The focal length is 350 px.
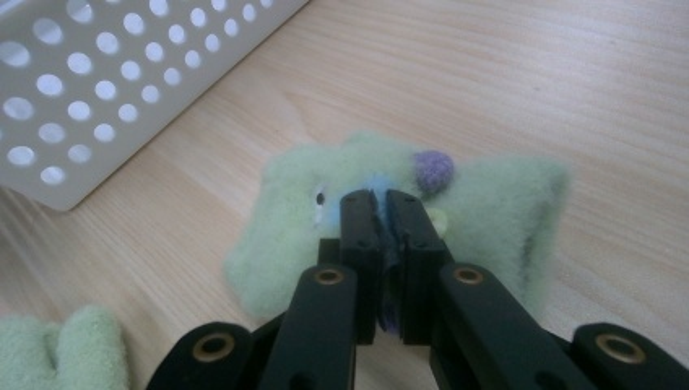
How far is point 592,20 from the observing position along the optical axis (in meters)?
0.18

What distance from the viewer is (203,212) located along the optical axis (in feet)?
0.54

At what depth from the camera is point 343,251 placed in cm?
7.6

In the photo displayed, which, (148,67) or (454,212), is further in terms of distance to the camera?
(148,67)

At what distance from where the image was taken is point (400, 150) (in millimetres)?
151

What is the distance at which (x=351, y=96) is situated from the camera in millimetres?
186

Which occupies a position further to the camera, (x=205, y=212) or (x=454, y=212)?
(x=205, y=212)

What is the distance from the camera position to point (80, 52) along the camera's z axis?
150mm

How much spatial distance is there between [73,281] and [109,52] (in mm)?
106

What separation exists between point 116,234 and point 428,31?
0.648 ft

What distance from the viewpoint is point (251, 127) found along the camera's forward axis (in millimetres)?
189

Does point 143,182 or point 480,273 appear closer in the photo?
point 480,273

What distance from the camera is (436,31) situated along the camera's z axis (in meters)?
0.20

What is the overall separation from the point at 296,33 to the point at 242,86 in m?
0.05

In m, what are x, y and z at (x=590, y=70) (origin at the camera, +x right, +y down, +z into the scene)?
(0.118, -0.060, 0.167)

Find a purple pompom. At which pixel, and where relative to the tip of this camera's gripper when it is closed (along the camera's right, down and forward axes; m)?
(434,171), offset (0.024, -0.017, 0.014)

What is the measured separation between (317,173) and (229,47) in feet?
0.36

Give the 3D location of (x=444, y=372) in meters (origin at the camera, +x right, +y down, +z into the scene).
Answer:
(0.020, 0.034, 0.068)
